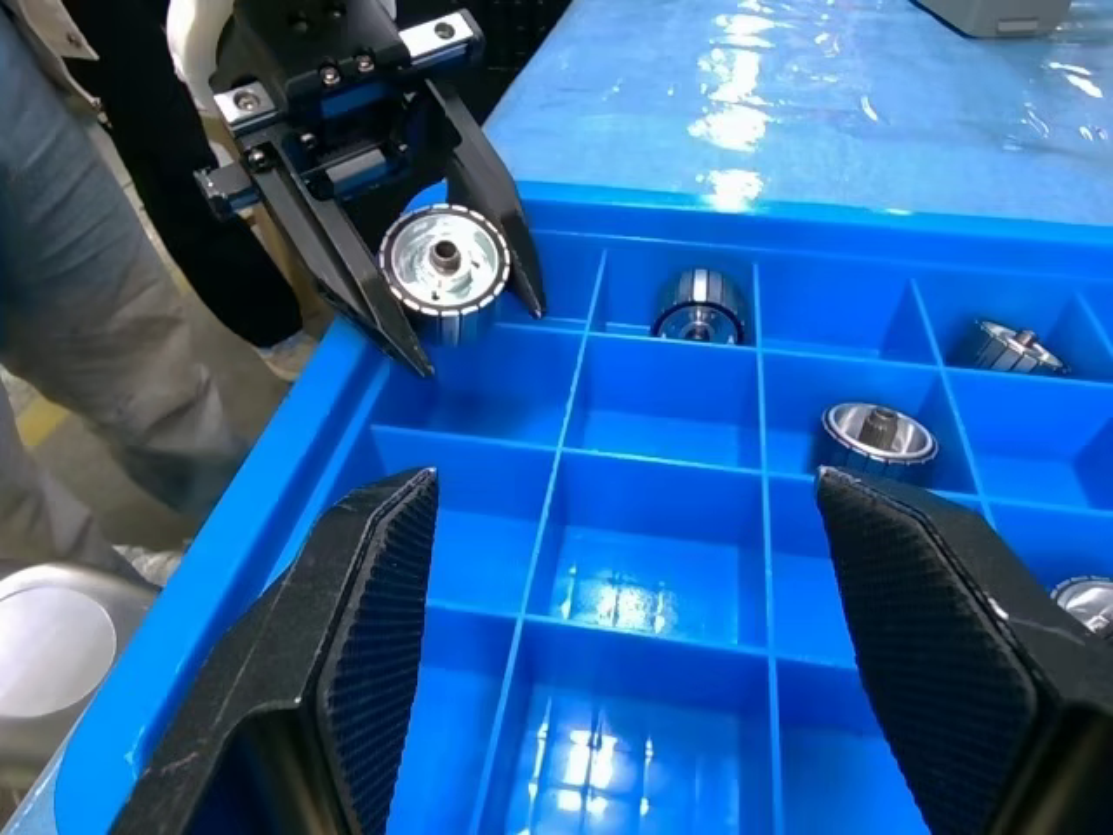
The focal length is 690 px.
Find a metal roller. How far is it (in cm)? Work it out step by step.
Position in the image: (442, 256)
Edges: (410, 212), (489, 323)
Apparent size = sqrt((489 - 410)^2 + (323 - 212)^2) = 136 px
Physical size ≈ 3.8 cm
Distance = focal length * physical size / apparent size = 690 * 3.8 / 136 = 19.3 cm
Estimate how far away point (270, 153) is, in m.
0.189
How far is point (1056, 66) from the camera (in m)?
0.510
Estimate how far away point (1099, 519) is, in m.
0.167
